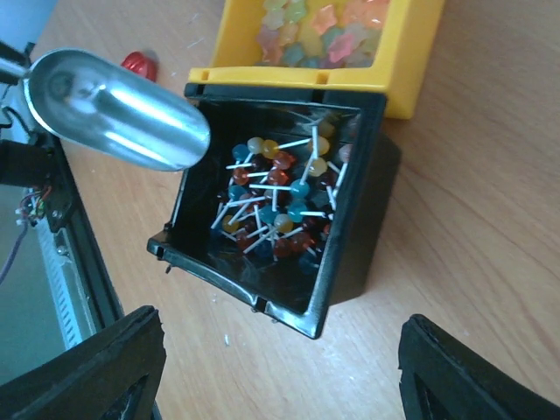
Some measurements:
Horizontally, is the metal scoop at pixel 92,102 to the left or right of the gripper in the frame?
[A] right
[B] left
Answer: [B]
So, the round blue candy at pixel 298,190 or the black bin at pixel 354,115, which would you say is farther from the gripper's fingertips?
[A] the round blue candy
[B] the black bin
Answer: [A]
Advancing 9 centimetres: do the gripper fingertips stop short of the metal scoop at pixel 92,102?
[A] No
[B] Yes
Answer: [B]
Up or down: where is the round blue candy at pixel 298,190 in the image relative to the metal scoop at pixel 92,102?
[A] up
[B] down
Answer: [B]
